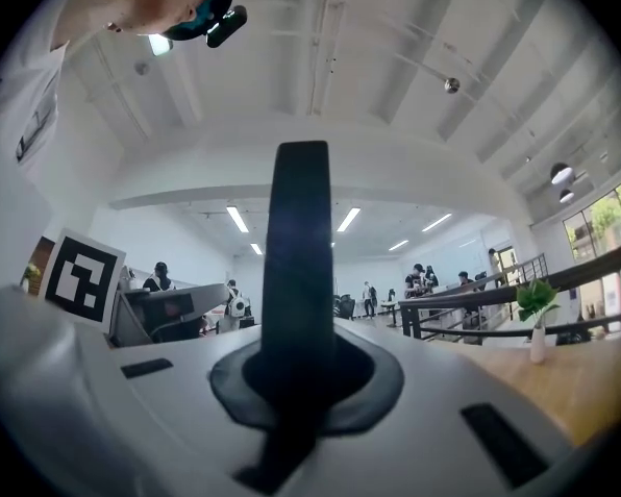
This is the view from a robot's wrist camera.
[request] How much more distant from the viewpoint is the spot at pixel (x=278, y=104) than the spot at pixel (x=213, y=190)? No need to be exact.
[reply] 0.3m
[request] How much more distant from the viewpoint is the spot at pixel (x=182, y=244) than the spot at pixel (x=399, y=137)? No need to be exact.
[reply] 1.3m
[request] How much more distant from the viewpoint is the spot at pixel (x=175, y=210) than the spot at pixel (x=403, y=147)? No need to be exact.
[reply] 1.0m
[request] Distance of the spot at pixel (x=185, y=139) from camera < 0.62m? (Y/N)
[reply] N
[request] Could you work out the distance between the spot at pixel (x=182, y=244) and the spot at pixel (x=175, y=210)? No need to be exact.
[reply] 0.8m
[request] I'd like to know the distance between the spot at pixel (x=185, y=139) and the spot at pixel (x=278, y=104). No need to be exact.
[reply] 1.3m
